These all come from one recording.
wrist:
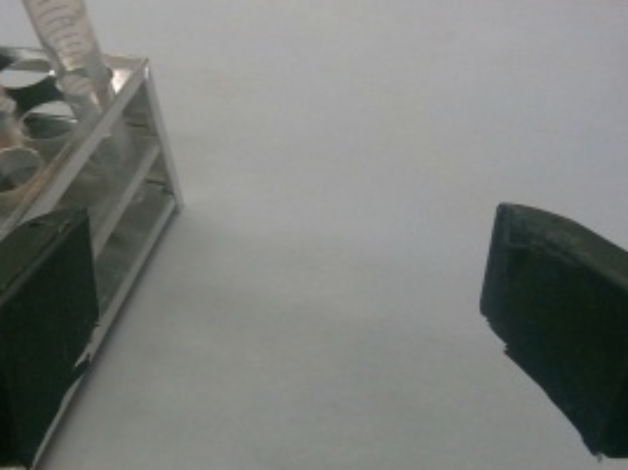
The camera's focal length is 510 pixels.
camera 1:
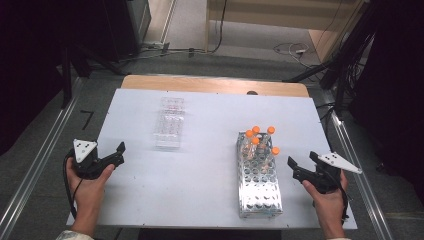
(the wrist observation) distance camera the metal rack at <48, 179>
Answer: 13.1 cm from the camera.
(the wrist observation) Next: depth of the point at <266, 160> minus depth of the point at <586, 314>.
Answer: Around 16.6 cm deeper.
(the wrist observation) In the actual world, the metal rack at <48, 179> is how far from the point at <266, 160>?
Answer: approx 12.6 cm
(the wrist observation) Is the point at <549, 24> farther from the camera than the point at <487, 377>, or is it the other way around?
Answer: Looks like the point at <549, 24>.
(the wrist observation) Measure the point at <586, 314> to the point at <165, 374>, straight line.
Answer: My estimate is 13.5 cm.
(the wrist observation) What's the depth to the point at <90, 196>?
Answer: Close to 16.6 cm.
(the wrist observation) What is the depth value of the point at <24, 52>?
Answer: 17.1 cm or so.
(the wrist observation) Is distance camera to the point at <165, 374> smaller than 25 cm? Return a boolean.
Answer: True
